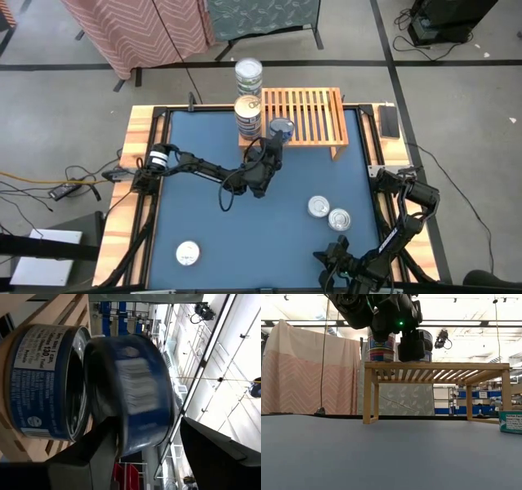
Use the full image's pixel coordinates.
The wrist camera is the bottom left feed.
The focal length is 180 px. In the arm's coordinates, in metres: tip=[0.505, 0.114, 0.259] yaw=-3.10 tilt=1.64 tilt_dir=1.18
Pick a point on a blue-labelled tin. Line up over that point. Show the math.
Blue-labelled tin: pixel (137, 392)
Going straight down, the gripper lands at: (64, 415)
Offset right in the picture: about 0.019 m
Offset up in the picture: about -0.008 m (as if seen from straight overhead; perspective puts the point's pixel above the landing spot)
Picture right, in the arm's axes = (cos(yaw), sin(yaw)) = (cos(-3.10), sin(-3.10)) = (-0.999, -0.042)
Picture up, in the arm's axes = (-sin(yaw), cos(yaw)) = (0.042, -0.999)
Move = offset right * picture right + offset up * picture up = 0.019 * (-0.999, -0.042) + (-0.008) * (0.042, -0.999) = (-0.019, 0.007) m
New position = tip + move = (0.505, 0.114) + (-0.019, 0.007) = (0.486, 0.121) m
Length of the move = sqrt((-0.019)^2 + 0.007^2) = 0.02025 m
Already lined up (within 0.02 m)? 0.02025 >= 0.02, so no
